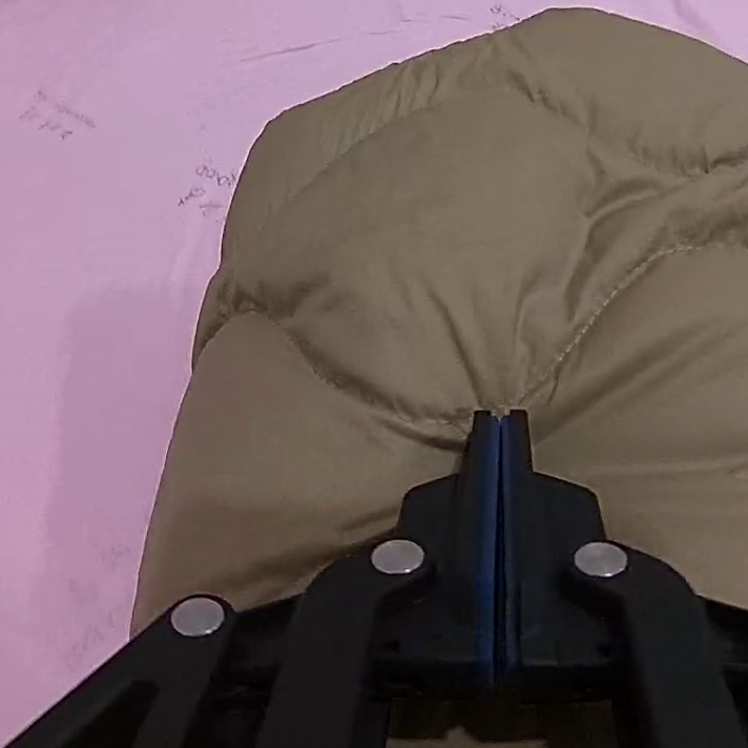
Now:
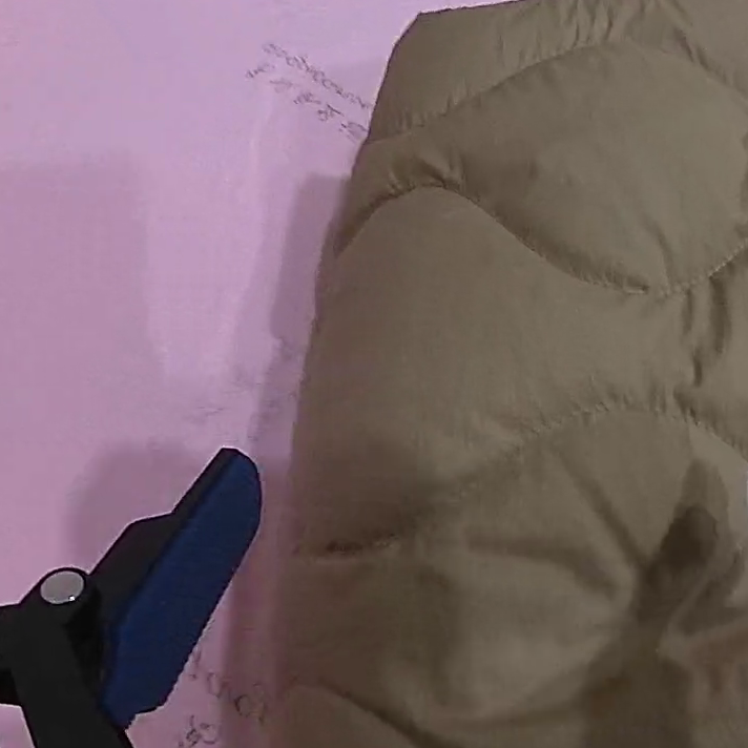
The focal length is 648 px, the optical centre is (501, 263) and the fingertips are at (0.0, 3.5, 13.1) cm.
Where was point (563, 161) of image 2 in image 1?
[357, 262]
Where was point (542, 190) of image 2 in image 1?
[333, 302]
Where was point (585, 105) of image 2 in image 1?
[390, 188]
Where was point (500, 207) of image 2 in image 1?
[298, 328]
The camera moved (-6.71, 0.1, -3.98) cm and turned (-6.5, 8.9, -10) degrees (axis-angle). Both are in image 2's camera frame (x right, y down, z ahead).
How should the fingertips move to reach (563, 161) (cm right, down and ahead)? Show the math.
In image 1: (357, 262)
Lens distortion: small
With the camera's turn undone = (357, 262) rotated by (6.5, -8.9, 10) degrees = (254, 151)
Parallax in x = 254 − 563 = -309 px
Pixels from centre = 254 − 501 = -247 px
Depth = (focal length × move right − pixels from centre × move ahead) / parallax = (648 × (-6.71) − (-247) × (-3.98)) / (-309) = (-4348.08 − 983.06) / (-309) = -5331.14 / (-309) = 17.3 cm
Right of the camera = (x − centre x) × depth / focal length = (563 − 501) × 17.3 / 648 = 1.7 cm
Down from the camera = (y − centre y) × depth / focal length = (161 − 263) × 17.3 / 648 = -2.7 cm
From the fingertips = (right, down, depth) − fingertips = (1.7, -2.7, 17.3) − (0.0, 3.5, 13.1) = (1.7, -6.2, 4.2) cm
If I closed now, would that point be between the fingertips? no
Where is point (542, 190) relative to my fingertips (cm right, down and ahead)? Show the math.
In image 1: (333, 302)
Lens distortion: small
With the camera's turn undone = (333, 302) rotated by (6.5, -8.9, 10) degrees = (222, 188)
Parallax in x = 222 − 542 = -320 px
Pixels from centre = 222 − 501 = -279 px
Depth = (focal length × move right − pixels from centre × move ahead) / parallax = (648 × (-6.71) − (-279) × (-3.98)) / (-320) = (-4348.08 − 1110.42) / (-320) = -5458.5 / (-320) = 17.1 cm
Right of the camera = (x − centre x) × depth / focal length = (542 − 501) × 17.1 / 648 = 1.1 cm
Down from the camera = (y − centre y) × depth / focal length = (190 − 263) × 17.1 / 648 = -1.9 cm
From the fingertips = (right, down, depth) − fingertips = (1.1, -1.9, 17.1) − (0.0, 3.5, 13.1) = (1.1, -5.4, 4.0) cm
If I closed now, would that point be between the fingertips? no
